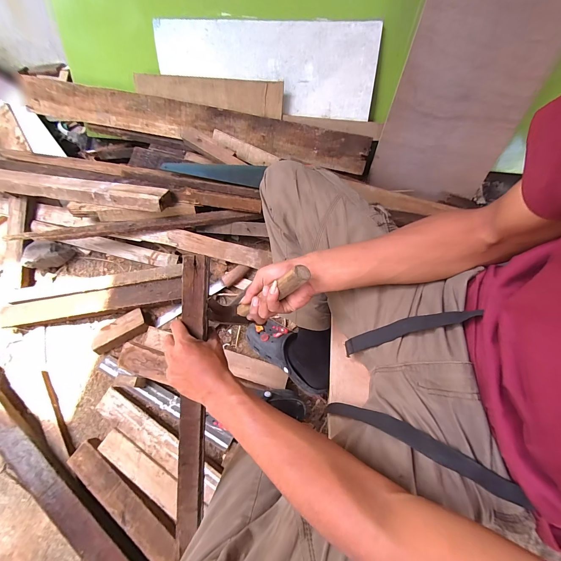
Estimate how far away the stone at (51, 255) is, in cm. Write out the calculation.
Opposite edges: (23, 251), (75, 255)
Actual size ≈ 16.0 cm
Apparent size = √((75 - 23)² + (255 - 251)²) = 52 px
Focal length ≈ 280 px
Distance from the camera = focal length · actual size / apparent size = 280 · 16.0 / 52 = 86.2 cm
